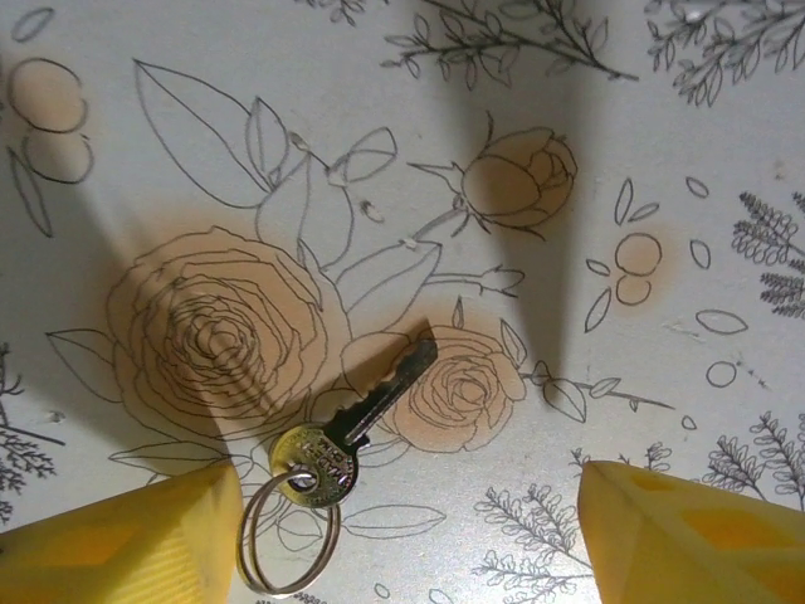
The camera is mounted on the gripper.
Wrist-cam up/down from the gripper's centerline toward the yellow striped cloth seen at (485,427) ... not in this picture
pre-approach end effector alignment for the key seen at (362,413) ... 0.9cm to the left, 1.7cm up
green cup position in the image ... not in this picture
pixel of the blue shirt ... blue shirt not found
